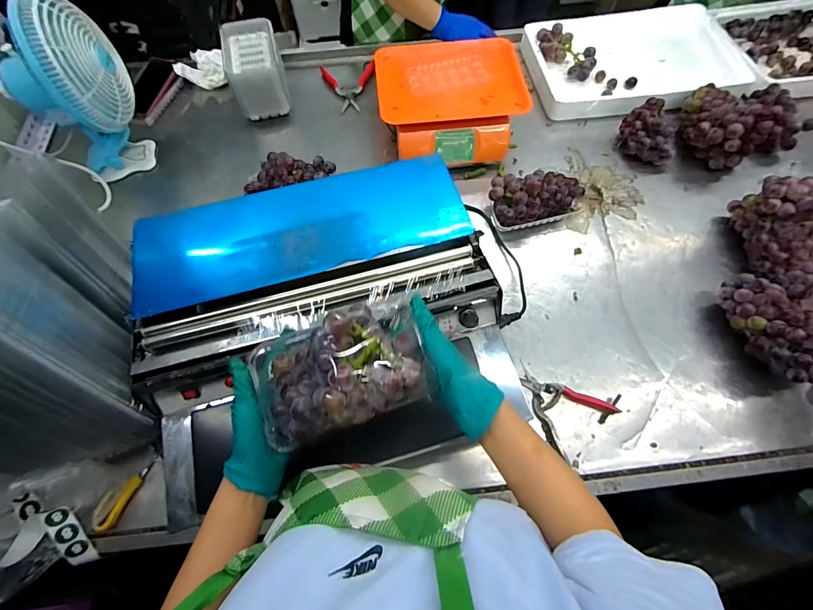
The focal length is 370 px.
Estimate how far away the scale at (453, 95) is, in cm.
79.9
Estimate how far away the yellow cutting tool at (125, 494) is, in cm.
56.4
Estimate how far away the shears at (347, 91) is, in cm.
91.3
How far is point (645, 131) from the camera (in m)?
0.755
